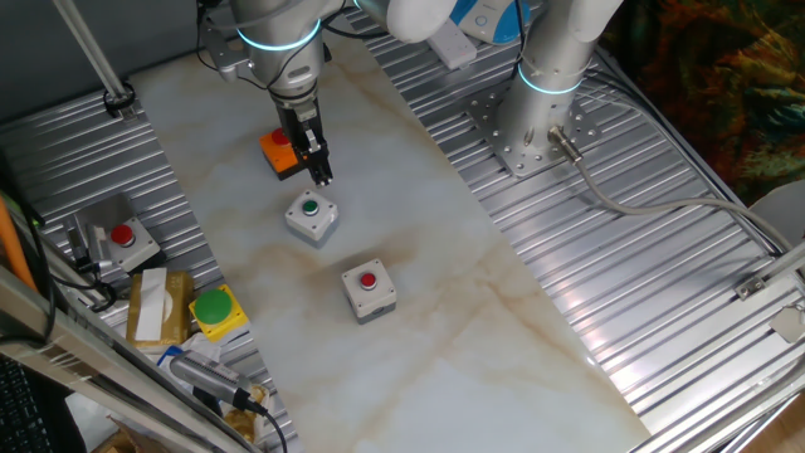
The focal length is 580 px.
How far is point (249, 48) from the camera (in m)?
0.69
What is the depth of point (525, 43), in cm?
104.8
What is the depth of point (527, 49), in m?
1.04
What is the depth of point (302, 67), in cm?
72.0
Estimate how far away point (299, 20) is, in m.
0.66
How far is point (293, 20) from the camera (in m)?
0.65
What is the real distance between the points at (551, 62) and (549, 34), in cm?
5.4
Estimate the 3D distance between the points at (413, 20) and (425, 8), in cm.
1.8
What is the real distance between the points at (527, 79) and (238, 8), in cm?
60.8
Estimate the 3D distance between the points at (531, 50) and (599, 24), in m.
0.12
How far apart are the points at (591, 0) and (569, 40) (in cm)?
9.6
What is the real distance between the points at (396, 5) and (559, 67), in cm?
50.2
